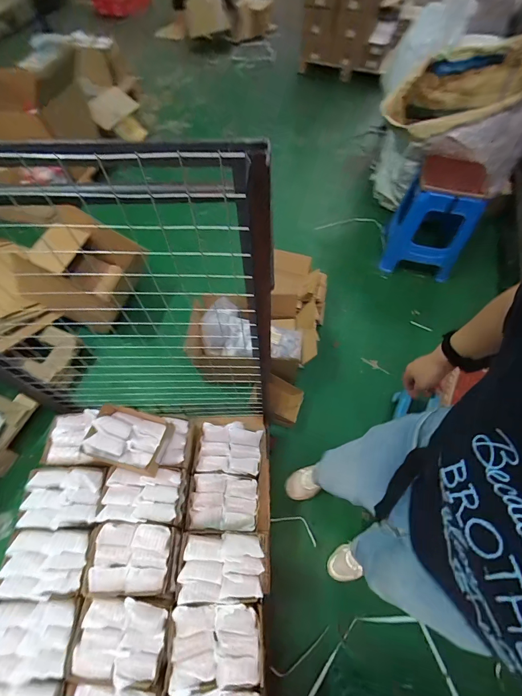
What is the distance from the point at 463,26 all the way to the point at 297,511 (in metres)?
2.77

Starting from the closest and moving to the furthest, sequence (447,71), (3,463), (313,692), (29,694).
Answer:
(29,694) → (313,692) → (3,463) → (447,71)

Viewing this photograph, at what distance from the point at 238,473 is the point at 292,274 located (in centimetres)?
91.3

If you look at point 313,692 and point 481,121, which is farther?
point 481,121

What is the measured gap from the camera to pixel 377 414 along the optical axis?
136.8 cm

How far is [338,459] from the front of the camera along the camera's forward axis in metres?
0.74

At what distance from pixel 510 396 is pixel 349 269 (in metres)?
1.53

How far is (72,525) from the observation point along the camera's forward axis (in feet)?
2.88

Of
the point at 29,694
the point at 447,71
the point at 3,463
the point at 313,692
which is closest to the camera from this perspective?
the point at 29,694

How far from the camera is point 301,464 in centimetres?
132.0

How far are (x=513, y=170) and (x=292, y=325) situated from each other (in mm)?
1429

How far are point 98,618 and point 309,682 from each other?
26.64 inches

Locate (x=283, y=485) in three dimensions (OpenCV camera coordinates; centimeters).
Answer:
(8.7, 53.0, 125.9)

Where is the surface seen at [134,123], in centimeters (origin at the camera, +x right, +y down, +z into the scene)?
(-76.7, -136.3, 198.9)

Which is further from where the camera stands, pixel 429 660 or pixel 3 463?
pixel 3 463

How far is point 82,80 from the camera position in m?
1.84

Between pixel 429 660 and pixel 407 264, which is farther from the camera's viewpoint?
pixel 407 264

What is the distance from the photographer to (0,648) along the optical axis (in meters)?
0.75

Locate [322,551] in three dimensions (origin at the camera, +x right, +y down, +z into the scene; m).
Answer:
(0.219, 0.718, 1.156)

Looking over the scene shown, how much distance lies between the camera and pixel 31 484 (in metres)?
0.91

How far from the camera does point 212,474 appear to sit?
100.8 centimetres

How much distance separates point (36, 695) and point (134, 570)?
0.28 meters

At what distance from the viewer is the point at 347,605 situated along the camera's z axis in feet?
3.56
